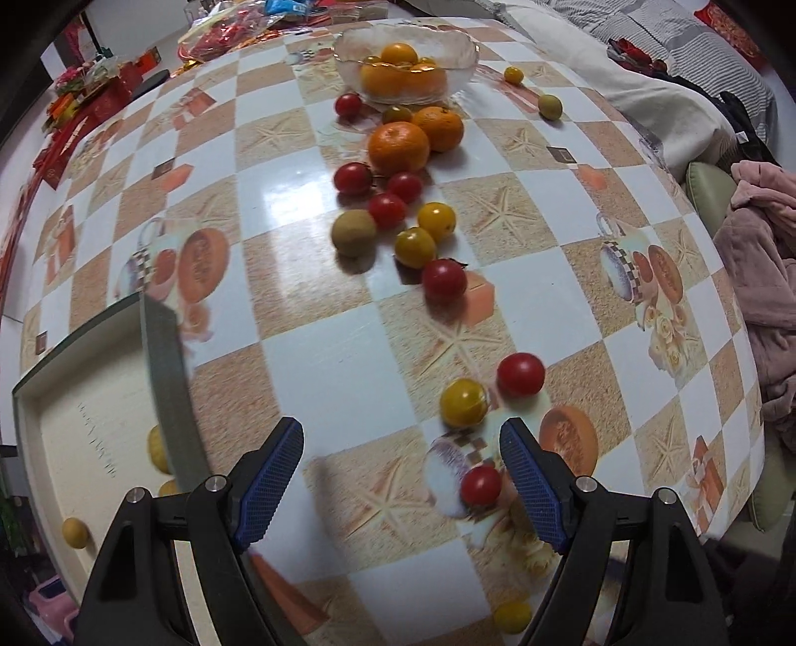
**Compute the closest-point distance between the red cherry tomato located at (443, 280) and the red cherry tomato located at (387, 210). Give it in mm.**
31 millimeters

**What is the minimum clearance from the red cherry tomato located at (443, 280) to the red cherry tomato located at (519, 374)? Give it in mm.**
37 millimeters

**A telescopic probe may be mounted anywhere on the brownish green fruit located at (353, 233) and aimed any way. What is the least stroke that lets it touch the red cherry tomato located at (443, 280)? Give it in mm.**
29 millimeters

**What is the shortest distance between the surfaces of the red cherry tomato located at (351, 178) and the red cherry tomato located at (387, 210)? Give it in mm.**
13 millimeters

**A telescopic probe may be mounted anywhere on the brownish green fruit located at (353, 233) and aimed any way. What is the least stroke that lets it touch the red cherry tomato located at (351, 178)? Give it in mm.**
22 millimeters

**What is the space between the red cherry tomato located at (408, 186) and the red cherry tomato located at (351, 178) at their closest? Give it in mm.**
10 millimeters

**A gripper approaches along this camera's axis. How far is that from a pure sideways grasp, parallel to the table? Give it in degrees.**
73°

